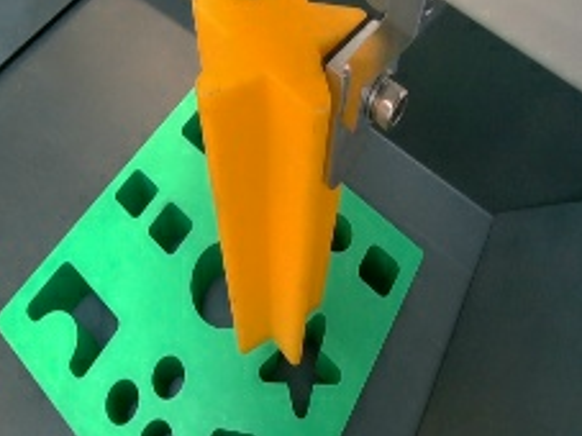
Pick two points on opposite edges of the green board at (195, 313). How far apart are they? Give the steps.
True span ≈ 22.7 cm
Opposite edges: (83, 221), (340, 433)
Span in the image = √((340 − 83)² + (433 − 221)²) = 333 px
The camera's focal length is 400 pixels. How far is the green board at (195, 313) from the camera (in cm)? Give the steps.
Depth = focal length × true span ÷ span in the image = 400 × 22.7 ÷ 333 = 27.3 cm
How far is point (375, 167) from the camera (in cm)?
40.5
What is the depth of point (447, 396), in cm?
30.8
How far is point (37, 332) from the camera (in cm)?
28.2
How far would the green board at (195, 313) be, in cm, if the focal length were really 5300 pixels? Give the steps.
Depth = focal length × true span ÷ span in the image = 5300 × 22.7 ÷ 333 = 361.3 cm
